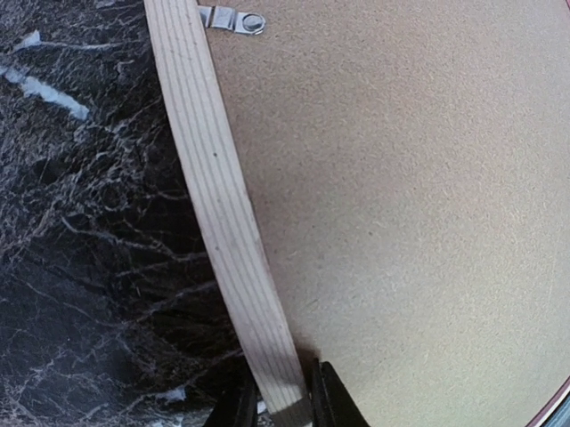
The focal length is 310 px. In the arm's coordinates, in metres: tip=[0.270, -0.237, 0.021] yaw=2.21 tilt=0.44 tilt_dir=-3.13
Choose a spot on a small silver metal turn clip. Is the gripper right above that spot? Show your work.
Small silver metal turn clip: at (216, 17)
Spot straight below the gripper: (284, 376)
Gap right in the picture ~ -0.019 m
Gap up in the picture ~ 0.117 m
Picture right, in the arm's axes = (cos(yaw), sin(yaw)) = (cos(2.21), sin(2.21)) = (-0.597, 0.803)
Picture up, in the arm's axes = (-sin(yaw), cos(yaw)) = (-0.803, -0.597)
Move = gap right * picture right + gap up * picture up = -0.019 * (-0.597, 0.803) + 0.117 * (-0.803, -0.597) = (-0.083, -0.085) m
Goal = tip + move = (0.270, -0.237) + (-0.083, -0.085) = (0.187, -0.322) m
Distance to move = sqrt((-0.083)**2 + (-0.085)**2) = 0.119 m
Lined up (within 0.02 m)? 0.119 >= 0.02, so no
